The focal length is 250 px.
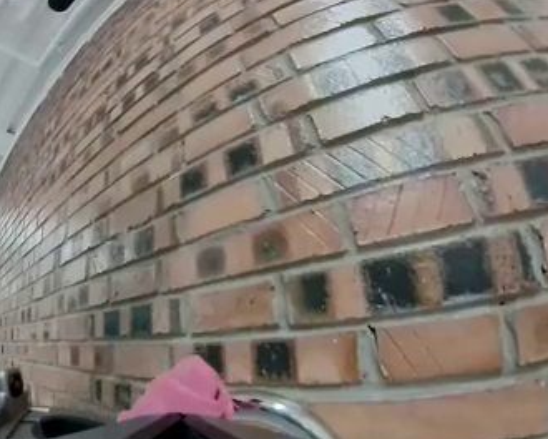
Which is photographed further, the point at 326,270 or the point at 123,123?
the point at 123,123

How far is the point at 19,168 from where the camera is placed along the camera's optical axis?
2.941ft

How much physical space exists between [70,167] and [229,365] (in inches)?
26.31

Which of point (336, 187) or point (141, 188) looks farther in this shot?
point (141, 188)

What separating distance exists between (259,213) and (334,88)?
176mm

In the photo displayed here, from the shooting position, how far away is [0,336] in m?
0.533

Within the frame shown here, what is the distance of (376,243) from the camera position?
0.791 feet

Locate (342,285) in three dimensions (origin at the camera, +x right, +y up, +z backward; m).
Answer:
(0.065, -0.057, -0.237)

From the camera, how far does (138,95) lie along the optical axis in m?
0.497

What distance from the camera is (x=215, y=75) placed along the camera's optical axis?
0.407 metres

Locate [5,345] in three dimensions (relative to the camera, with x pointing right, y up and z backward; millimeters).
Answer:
(-980, -416, -494)

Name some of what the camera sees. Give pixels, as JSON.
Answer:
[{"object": "cloth", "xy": [185, 386]}, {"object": "faucet", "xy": [298, 418]}]

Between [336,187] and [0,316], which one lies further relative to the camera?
[0,316]

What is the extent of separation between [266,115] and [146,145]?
225mm

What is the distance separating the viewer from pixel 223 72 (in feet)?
1.320

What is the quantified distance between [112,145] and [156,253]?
12.38 inches

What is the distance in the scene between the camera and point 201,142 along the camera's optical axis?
36.5 centimetres

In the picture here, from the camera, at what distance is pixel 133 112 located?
1.581ft
